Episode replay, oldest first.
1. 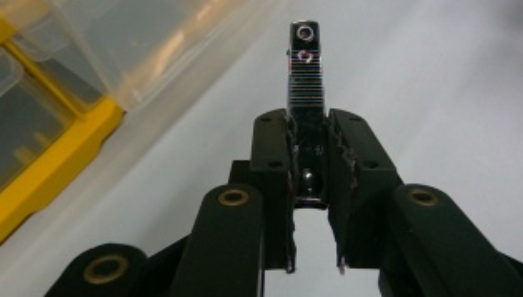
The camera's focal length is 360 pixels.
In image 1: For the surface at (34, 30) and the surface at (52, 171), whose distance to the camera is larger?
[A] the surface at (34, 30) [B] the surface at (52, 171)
B
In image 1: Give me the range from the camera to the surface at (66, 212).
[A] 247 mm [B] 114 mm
A
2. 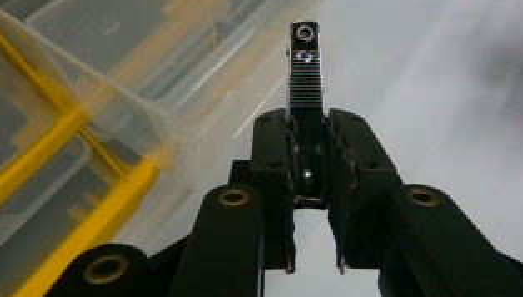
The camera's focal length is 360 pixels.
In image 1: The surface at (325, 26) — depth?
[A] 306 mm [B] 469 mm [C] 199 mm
A
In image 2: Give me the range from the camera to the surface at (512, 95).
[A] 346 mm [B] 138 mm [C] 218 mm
A
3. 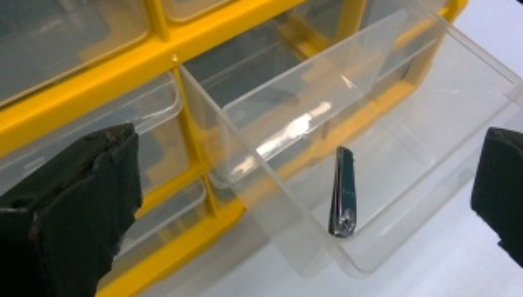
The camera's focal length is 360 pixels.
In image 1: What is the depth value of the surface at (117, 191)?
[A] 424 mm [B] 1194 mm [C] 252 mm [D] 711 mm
C
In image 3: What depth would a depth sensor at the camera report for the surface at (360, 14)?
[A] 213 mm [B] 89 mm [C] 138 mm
A
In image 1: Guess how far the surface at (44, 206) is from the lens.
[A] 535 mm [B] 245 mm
B
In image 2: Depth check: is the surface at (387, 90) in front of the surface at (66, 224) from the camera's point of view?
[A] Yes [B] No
B
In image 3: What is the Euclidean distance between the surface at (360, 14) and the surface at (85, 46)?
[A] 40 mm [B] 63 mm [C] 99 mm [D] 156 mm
D
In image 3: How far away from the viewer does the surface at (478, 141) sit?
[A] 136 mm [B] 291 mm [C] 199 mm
A
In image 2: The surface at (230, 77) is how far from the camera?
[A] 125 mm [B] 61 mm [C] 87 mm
A
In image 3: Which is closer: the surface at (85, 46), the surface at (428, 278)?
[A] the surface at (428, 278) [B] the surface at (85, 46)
B
